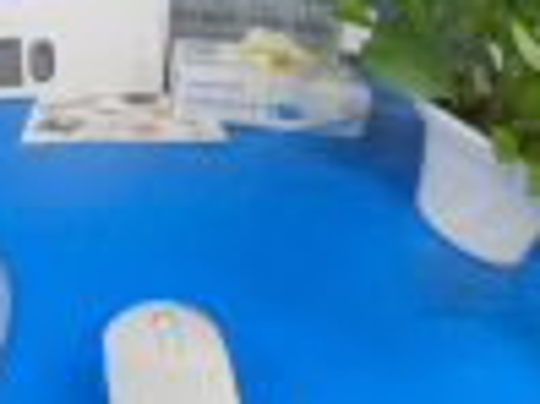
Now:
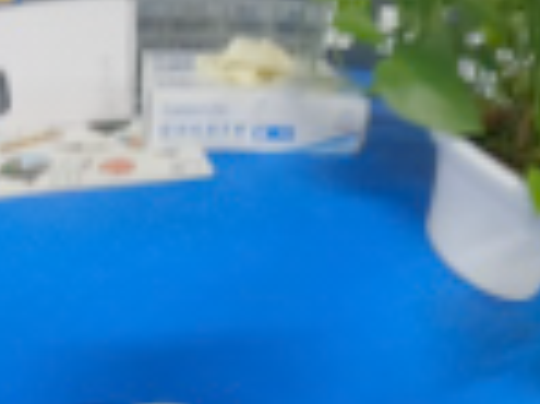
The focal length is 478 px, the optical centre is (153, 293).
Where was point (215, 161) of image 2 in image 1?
[229, 131]
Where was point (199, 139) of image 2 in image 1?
[217, 112]
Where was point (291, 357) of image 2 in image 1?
[279, 274]
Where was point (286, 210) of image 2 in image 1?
[288, 172]
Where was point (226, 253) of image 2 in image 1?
[230, 197]
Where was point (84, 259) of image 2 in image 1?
[107, 191]
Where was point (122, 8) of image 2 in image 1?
out of view
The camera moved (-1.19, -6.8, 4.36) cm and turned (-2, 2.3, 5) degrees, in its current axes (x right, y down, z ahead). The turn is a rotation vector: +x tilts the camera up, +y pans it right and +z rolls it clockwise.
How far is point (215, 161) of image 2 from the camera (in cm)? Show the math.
Match in image 1: (229, 131)
Lens distortion: too large to triangulate
Depth: about 43.3 cm
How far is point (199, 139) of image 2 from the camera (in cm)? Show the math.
Match in image 1: (217, 112)
Lens distortion: too large to triangulate
Depth: about 43.5 cm
